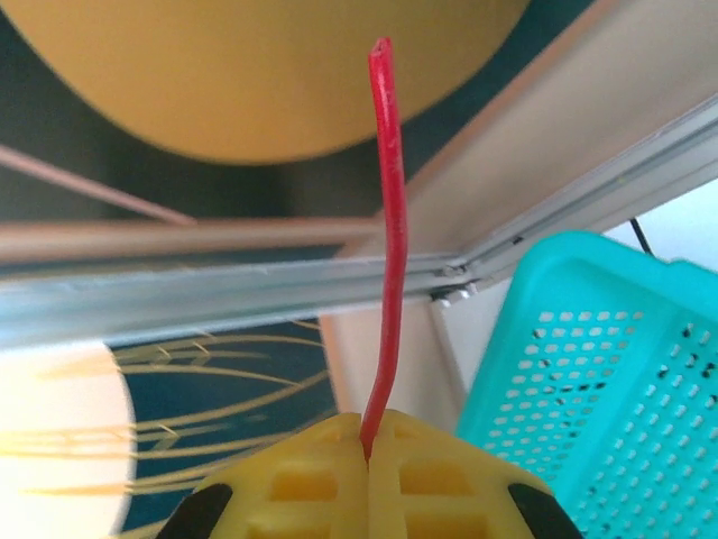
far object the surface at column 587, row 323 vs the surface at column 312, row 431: the surface at column 587, row 323
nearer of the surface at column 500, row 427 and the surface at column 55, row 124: the surface at column 55, row 124
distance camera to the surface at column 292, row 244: 34.1 centimeters
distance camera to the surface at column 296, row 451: 7.3 centimeters
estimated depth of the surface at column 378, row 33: 17.1 centimeters
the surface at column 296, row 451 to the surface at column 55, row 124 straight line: 17.0 centimeters
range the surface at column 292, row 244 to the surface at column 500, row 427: 19.4 centimeters
